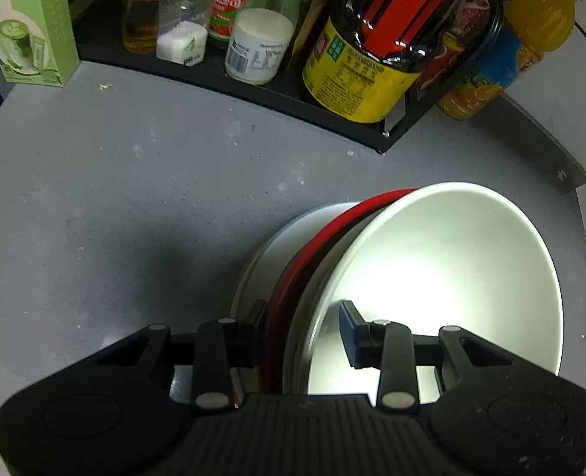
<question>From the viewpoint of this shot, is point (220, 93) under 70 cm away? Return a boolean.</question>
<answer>true</answer>
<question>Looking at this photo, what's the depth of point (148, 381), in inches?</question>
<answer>2.5 in</answer>
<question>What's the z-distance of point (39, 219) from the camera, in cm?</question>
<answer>19.6 cm</answer>
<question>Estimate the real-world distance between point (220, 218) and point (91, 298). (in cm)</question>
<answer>12.1 cm</answer>
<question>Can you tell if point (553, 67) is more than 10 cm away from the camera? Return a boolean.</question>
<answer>true</answer>
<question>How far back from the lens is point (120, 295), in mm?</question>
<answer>205 mm</answer>
